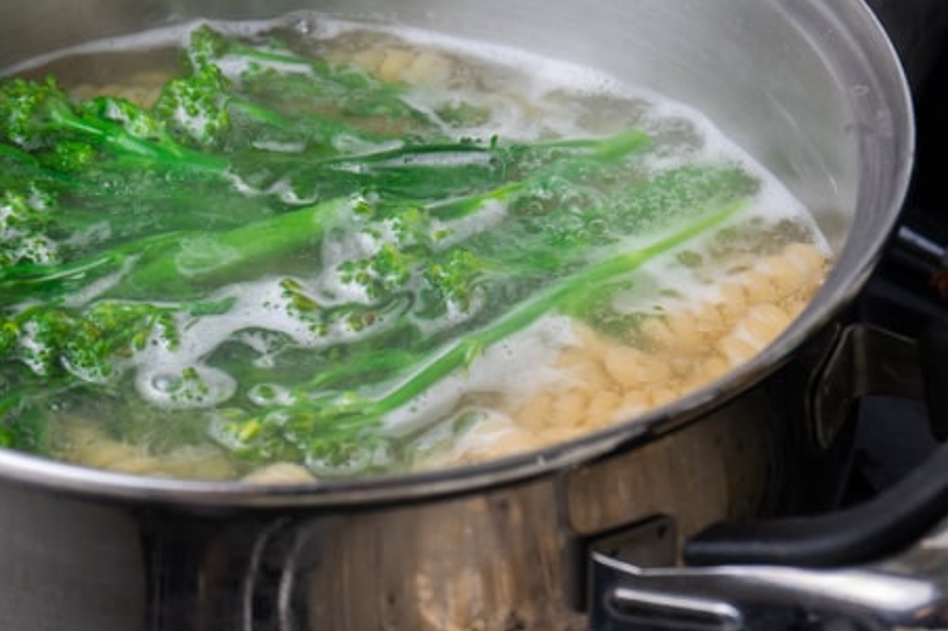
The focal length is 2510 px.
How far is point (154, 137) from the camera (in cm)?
58.8
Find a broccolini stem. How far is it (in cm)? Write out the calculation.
Pixel: (542, 309)
Edge pixels: (365, 409), (743, 200)
Size in the image = √((743 − 365)² + (409 − 200)²) = 432 px
Actual size ≈ 9.1 cm
Depth = focal length × actual size / size in the image = 2510 × 9.1 / 432 = 52.9 cm
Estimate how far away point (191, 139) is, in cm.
59.7
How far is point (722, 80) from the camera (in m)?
0.589
